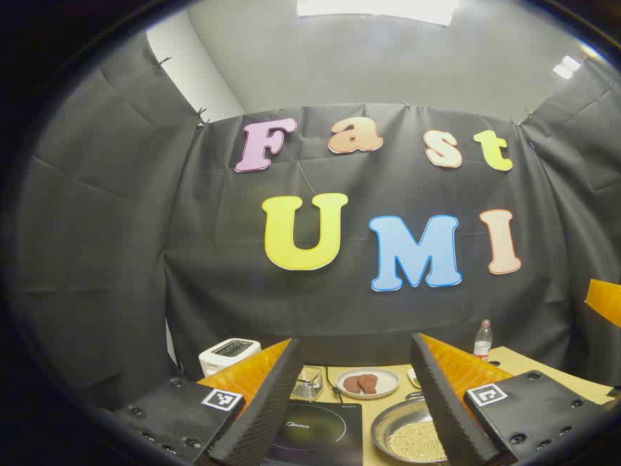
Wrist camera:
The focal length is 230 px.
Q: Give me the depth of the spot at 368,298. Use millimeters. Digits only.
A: 811
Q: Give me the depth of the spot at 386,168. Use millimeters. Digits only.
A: 933
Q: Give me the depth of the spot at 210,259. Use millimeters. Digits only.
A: 947
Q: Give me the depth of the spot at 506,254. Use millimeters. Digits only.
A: 720
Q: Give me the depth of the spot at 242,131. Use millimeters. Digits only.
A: 1156
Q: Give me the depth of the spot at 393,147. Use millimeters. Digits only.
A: 954
